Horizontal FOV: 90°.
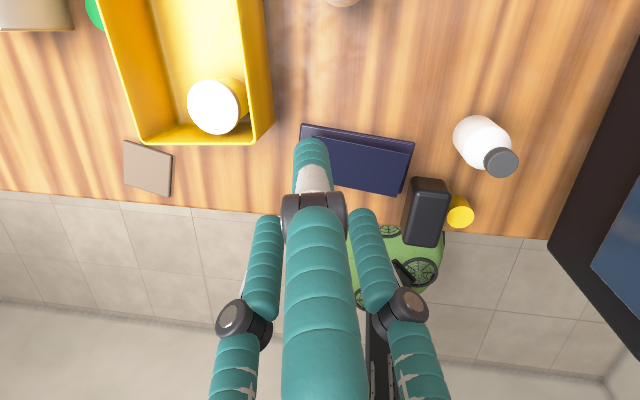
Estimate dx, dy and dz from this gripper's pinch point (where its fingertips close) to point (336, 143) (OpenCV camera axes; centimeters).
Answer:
(2.4, -8.2, 29.0)

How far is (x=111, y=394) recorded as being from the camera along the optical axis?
150.5 centimetres

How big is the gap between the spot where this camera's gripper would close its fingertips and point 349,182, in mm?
318

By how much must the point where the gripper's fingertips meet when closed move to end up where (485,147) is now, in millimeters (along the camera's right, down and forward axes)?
(181, -64, 212)

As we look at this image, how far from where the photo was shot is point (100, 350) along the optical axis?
5.595ft

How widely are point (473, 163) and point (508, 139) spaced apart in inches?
1.68

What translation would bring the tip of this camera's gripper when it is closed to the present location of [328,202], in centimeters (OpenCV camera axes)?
(0.4, -0.7, -5.4)

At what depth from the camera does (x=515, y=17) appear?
1.165 ft

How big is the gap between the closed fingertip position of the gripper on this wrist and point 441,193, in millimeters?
320

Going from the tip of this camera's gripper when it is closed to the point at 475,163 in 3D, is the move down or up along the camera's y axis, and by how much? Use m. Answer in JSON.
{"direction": "up", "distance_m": 0.049}

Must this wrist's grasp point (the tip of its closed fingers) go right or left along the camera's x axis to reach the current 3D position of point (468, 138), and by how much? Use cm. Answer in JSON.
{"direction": "right", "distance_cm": 17.2}

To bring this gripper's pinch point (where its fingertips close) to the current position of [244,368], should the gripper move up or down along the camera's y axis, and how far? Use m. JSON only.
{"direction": "down", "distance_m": 0.043}

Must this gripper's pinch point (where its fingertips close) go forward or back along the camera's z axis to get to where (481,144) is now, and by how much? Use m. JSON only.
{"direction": "forward", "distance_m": 0.217}

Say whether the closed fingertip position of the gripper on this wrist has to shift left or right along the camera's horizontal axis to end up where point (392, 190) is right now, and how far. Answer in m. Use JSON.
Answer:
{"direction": "right", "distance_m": 0.103}

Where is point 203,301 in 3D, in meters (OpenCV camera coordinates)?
(-0.638, 0.556, 1.742)

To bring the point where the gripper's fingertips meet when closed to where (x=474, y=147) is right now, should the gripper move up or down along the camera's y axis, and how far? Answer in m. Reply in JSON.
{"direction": "up", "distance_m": 0.066}

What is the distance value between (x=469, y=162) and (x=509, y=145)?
43mm

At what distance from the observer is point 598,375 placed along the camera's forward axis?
1.60 m

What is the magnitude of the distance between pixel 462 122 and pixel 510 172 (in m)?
0.11

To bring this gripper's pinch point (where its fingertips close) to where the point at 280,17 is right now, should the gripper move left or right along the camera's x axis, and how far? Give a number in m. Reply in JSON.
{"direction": "left", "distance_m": 0.046}
